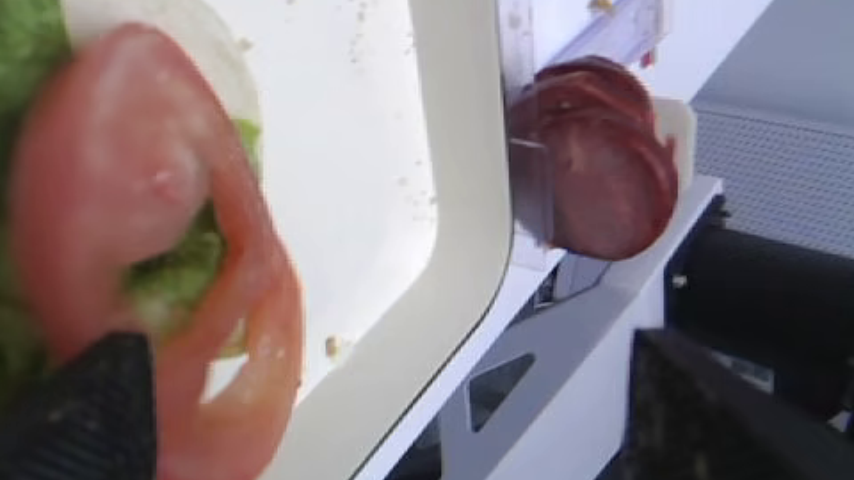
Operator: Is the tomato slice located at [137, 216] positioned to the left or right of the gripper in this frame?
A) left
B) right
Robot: A)
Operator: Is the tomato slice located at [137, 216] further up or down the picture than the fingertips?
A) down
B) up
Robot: B)
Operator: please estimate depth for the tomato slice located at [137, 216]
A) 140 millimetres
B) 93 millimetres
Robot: A)
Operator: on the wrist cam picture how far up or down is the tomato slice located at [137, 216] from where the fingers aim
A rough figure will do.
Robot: 16 millimetres up
